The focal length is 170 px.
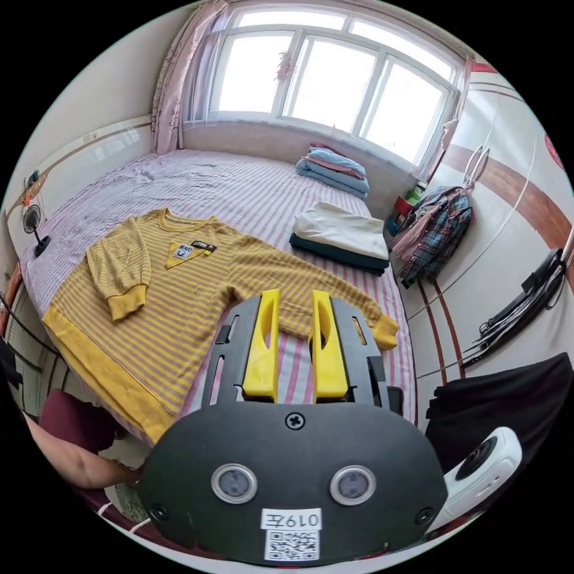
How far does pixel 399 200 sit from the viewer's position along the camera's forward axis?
1565 millimetres

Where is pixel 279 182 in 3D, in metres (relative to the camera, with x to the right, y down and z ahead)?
(-0.065, -0.739, 1.026)

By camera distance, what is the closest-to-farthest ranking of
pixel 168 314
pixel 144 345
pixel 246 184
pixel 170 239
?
pixel 144 345
pixel 168 314
pixel 170 239
pixel 246 184

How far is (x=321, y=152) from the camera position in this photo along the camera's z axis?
1.114 metres

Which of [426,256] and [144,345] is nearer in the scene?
[144,345]

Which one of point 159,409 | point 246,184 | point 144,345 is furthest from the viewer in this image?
point 246,184

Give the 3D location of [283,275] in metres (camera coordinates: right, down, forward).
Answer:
(-0.016, -0.042, 0.506)

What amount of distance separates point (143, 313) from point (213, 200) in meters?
0.659

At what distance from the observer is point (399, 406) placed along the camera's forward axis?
314 mm

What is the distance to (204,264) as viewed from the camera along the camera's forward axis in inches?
19.00

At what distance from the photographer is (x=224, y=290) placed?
0.398 meters

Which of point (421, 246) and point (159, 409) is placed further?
point (421, 246)

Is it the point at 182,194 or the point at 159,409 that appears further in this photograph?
the point at 182,194

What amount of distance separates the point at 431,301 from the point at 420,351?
1.276 ft

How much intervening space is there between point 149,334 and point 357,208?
48.52 inches

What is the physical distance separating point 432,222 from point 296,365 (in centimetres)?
131.3

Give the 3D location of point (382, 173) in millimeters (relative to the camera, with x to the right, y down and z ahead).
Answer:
(1035, -1283, 1416)

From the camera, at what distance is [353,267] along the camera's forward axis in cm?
59.9

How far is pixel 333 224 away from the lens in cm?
63.8

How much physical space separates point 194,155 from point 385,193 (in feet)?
7.300

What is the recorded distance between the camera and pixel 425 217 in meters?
0.925

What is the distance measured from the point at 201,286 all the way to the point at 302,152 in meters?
1.838

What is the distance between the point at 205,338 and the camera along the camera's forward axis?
337mm
